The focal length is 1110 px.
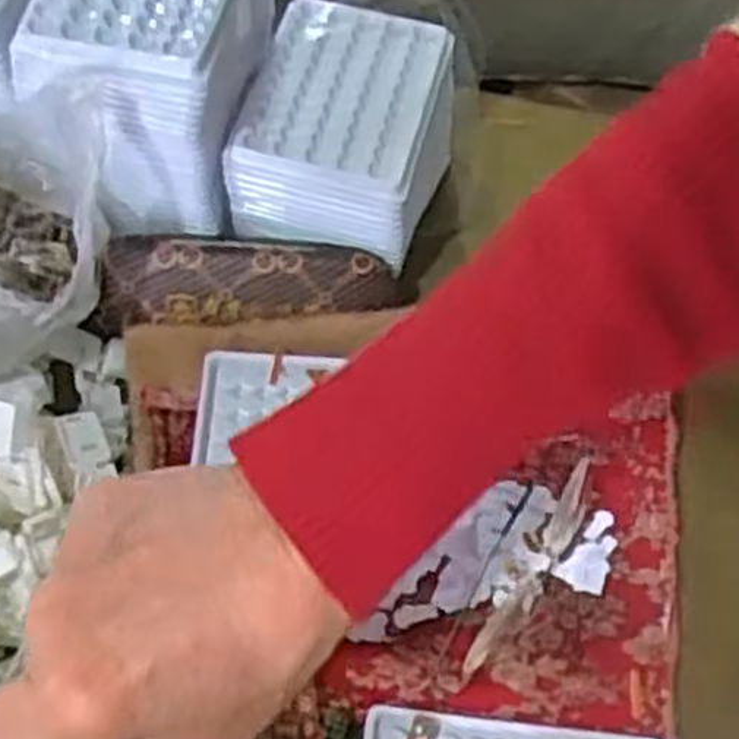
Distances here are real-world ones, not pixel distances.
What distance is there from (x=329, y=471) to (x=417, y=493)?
2.4cm

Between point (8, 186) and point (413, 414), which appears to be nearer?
point (413, 414)

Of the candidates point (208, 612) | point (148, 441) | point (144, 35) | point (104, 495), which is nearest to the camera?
point (208, 612)

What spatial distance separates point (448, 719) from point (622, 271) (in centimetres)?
27.0

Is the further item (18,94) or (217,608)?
(18,94)

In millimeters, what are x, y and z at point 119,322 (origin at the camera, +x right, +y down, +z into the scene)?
(-125, -23, 550)

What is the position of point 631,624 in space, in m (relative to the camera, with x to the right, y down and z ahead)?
(0.122, 0.119, 0.526)

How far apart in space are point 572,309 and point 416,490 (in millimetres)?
63

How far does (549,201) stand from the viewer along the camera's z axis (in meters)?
0.301

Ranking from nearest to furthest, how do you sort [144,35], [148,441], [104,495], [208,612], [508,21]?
[208,612]
[104,495]
[144,35]
[148,441]
[508,21]

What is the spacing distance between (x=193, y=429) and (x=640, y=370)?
0.942ft

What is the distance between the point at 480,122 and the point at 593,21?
0.744 meters

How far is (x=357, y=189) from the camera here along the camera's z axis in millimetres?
532

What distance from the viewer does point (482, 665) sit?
0.507m

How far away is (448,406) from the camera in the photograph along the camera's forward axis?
0.295 metres

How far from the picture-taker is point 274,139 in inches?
20.95

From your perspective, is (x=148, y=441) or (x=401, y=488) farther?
(x=148, y=441)

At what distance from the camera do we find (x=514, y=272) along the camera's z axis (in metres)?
0.297

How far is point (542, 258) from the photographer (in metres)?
0.295

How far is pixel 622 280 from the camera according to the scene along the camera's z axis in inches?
11.49

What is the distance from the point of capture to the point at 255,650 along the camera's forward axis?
0.285m

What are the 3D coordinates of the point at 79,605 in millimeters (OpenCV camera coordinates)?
(-75, 61, 287)

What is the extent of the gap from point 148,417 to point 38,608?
244 millimetres
